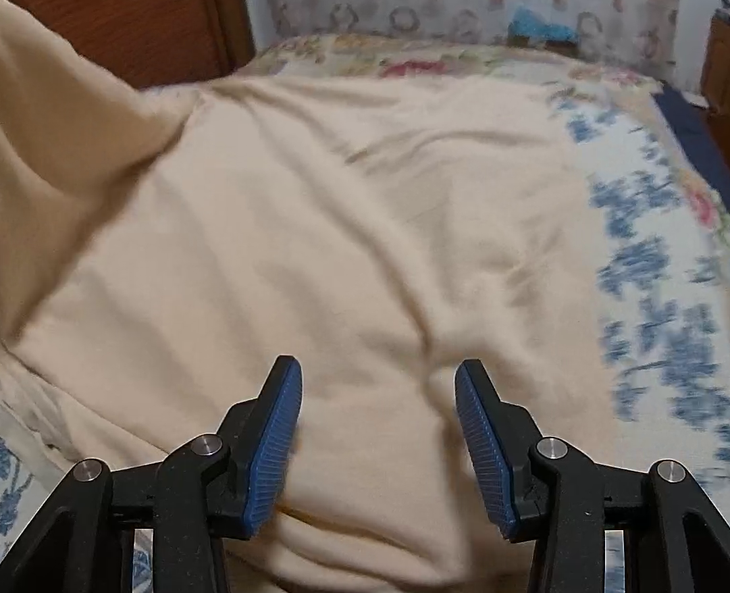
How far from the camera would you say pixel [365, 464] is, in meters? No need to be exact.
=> Approx. 0.12 m.
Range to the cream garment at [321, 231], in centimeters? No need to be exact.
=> Approx. 19 cm.
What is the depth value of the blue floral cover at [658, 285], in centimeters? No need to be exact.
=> Approx. 17 cm.
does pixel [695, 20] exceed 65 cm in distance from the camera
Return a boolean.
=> True
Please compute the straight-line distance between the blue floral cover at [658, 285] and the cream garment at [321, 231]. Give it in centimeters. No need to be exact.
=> Approx. 17 cm.
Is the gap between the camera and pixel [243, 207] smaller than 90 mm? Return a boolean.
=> False
